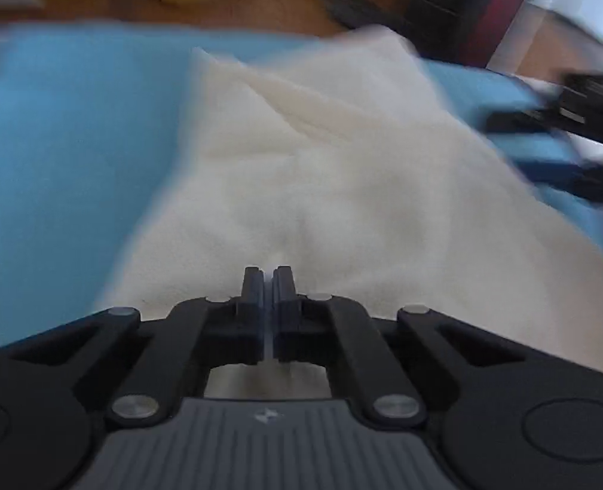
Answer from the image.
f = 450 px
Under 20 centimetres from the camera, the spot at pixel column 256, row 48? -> No.
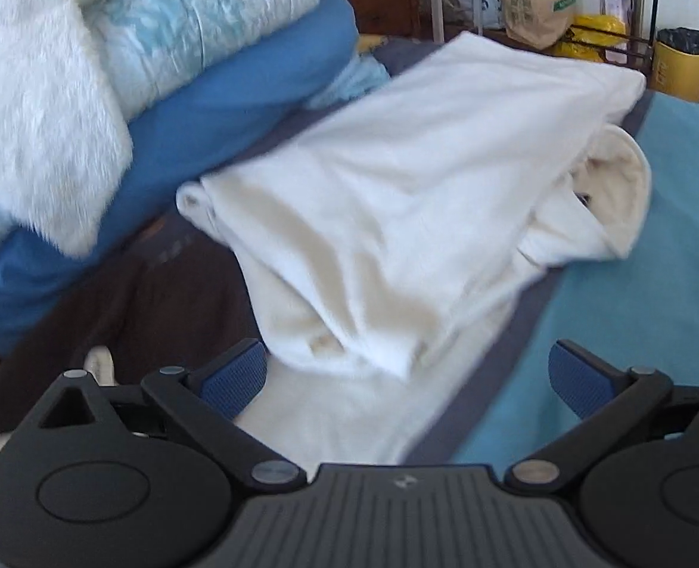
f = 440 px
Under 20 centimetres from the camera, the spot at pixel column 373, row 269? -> No.
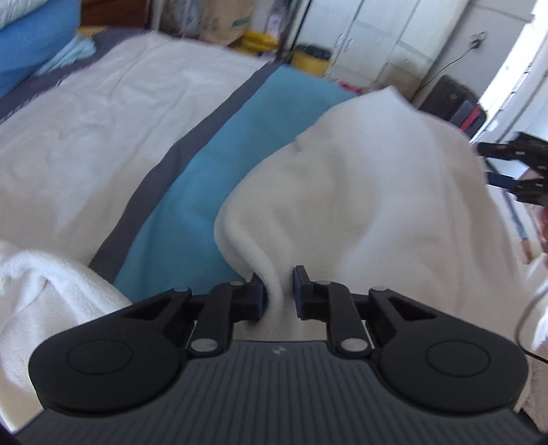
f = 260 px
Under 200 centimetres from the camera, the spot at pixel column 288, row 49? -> Yes.
